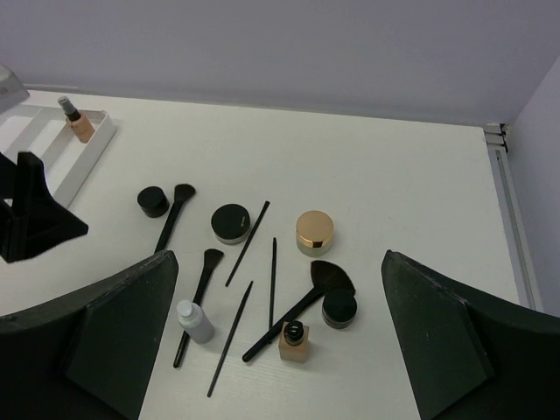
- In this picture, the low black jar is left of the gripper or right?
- right
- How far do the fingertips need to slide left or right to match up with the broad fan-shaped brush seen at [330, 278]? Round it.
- right by 0.08 m
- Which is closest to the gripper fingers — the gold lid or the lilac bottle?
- the lilac bottle
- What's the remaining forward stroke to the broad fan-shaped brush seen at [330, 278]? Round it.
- roughly 0.17 m
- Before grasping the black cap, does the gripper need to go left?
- no
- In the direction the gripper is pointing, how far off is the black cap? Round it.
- roughly 0.07 m
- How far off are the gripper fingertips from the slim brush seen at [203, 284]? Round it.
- roughly 0.38 m
